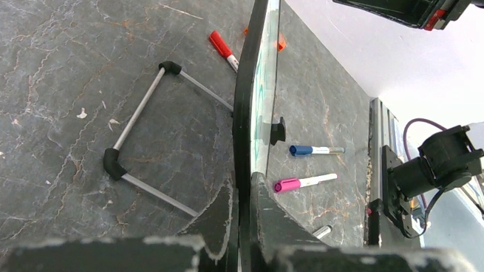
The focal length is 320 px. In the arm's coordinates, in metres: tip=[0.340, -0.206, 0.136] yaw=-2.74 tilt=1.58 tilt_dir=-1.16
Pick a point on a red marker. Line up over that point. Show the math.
Red marker: at (218, 42)
Going straight down, the gripper lands at: (138, 259)
Offset right in the image ~ 0.039 m
Offset up in the image ~ 0.297 m
Image right, in the arm's axes = (cos(yaw), sin(yaw)) = (cos(-2.74), sin(-2.74)) = (-0.920, -0.391)
Image up, in the arm's axes = (-sin(yaw), cos(yaw)) = (0.391, -0.920)
Move = offset right * image right + offset up * image up = 0.039 * (-0.920, -0.391) + 0.297 * (0.391, -0.920) = (0.080, -0.288) m
New position = tip + move = (0.340, -0.206) + (0.080, -0.288) = (0.420, -0.494) m
Length of the move = sqrt(0.080**2 + (-0.288)**2) = 0.299 m
Lined up to begin with (within 0.02 m)? 0.299 >= 0.02, so no
